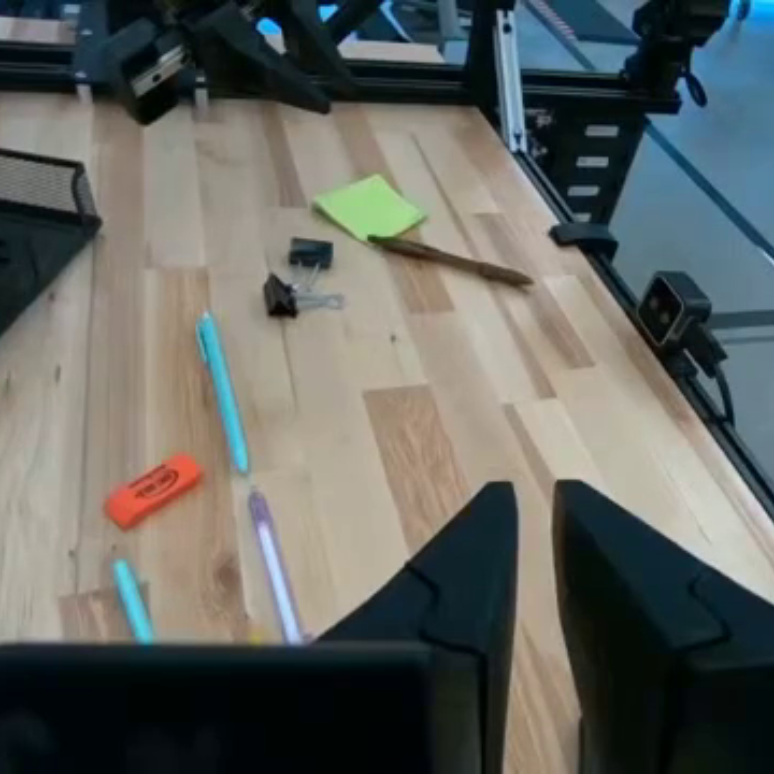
| L/R of the teal pen at (209, 342) w.r.t. gripper | left |
